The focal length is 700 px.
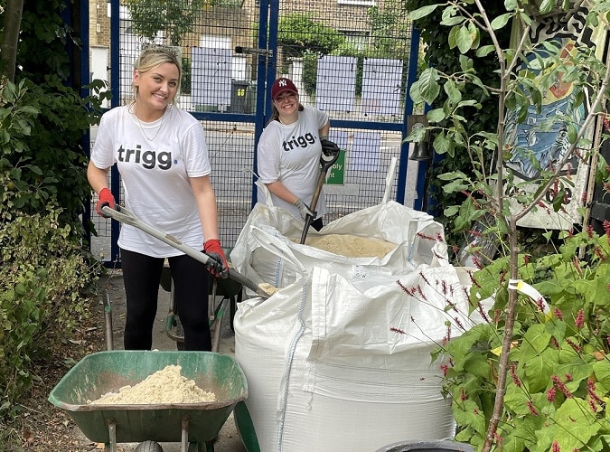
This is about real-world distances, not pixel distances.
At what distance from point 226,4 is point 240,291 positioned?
2.21 metres

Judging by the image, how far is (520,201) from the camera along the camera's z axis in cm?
208

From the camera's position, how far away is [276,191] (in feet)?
13.9

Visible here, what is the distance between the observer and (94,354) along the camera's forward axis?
2.78 metres

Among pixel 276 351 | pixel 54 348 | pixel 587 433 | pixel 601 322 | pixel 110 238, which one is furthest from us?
pixel 110 238

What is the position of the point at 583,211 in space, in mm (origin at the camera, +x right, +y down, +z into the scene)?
(950, -51, 2398)

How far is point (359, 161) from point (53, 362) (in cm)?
294

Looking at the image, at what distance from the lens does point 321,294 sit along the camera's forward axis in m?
2.51

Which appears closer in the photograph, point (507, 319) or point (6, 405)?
point (507, 319)

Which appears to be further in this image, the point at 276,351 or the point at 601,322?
the point at 276,351

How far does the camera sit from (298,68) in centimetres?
546

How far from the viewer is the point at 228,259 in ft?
14.1

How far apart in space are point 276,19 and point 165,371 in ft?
10.7

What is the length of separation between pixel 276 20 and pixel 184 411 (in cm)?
365

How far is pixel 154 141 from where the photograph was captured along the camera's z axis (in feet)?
10.1

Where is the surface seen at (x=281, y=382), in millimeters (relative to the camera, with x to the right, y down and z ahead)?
(-90, 600, 2689)

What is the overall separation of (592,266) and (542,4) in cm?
188

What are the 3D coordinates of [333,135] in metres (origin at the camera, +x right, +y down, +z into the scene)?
(0.23, -0.74, 5.70)

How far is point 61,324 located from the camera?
364cm

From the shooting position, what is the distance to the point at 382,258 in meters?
3.62

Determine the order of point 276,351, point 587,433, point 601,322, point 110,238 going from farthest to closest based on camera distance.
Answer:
point 110,238 > point 276,351 > point 601,322 > point 587,433

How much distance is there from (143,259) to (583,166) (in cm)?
230
